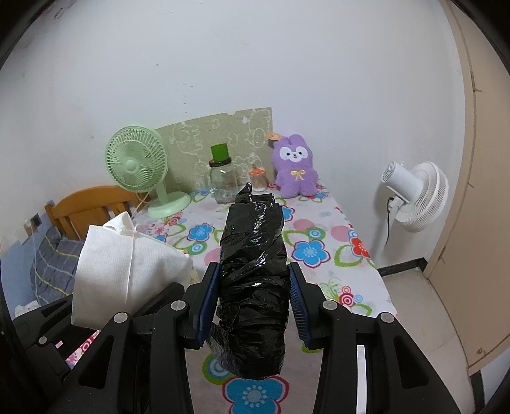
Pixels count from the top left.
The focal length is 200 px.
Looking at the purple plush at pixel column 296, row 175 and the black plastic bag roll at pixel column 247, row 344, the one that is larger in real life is the purple plush.
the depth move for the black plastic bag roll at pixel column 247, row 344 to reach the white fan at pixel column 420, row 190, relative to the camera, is farther
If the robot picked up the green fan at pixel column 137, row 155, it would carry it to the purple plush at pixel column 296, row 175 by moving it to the right in the frame.
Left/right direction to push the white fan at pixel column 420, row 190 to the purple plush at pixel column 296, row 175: left.
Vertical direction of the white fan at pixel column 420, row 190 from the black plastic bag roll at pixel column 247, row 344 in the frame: up
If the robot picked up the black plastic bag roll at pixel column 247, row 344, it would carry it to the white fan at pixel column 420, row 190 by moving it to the right in the frame.
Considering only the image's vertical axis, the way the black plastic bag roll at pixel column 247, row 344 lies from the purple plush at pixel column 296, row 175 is down.
